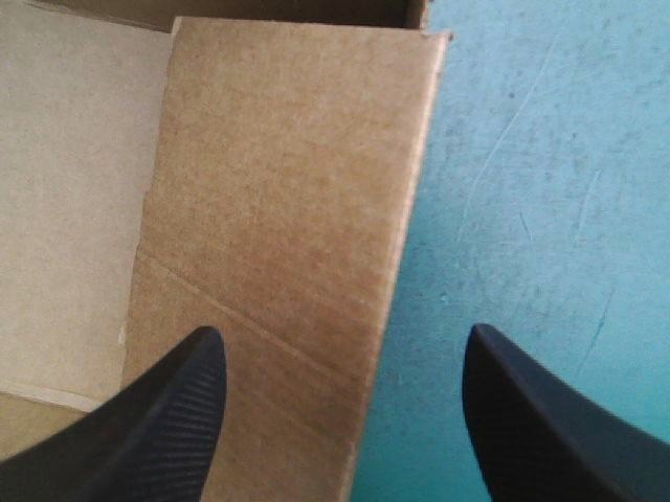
**Hey, is the box located at (284,188) within 1.9 cm of your fingertips right now?**
No

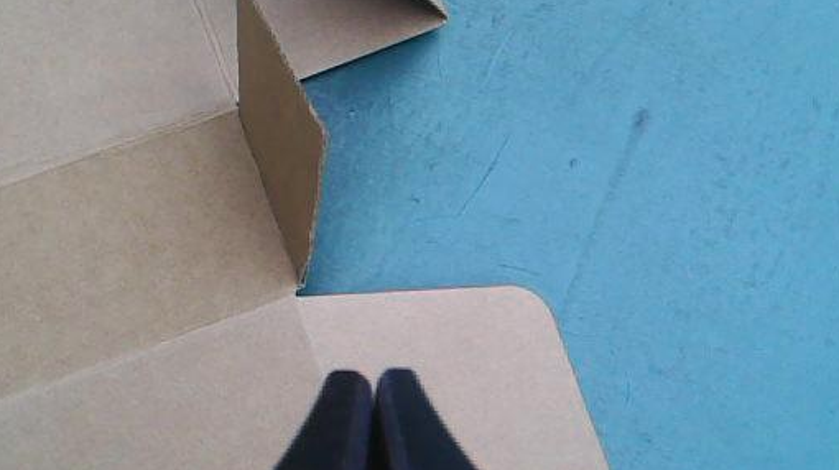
**Hey, is the box located at (15,270) within 43 cm of your fingertips right now?**
Yes

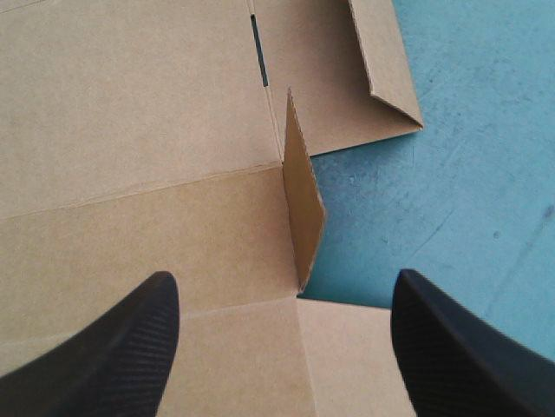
**Hey, is the box located at (131,113) within 40 cm of your fingertips right now?**
Yes

